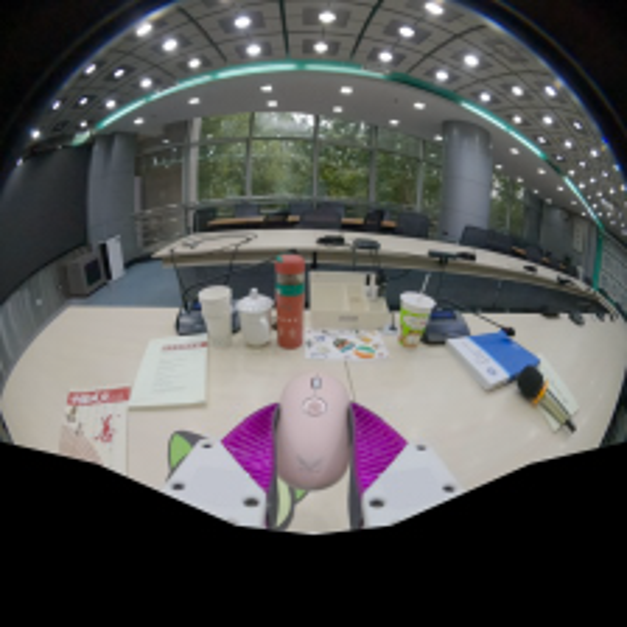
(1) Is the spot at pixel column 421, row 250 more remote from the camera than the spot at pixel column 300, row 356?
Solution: Yes
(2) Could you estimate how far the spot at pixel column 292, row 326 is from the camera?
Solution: 0.57 m
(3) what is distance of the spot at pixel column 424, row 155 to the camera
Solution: 4.37 m
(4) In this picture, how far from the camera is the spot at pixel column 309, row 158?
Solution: 4.28 m
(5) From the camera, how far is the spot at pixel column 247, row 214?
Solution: 3.87 m
